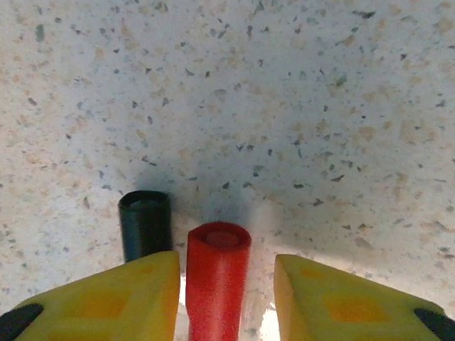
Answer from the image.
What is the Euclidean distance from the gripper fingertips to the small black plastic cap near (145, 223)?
About 0.026 m
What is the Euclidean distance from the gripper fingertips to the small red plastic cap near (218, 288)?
About 0.006 m
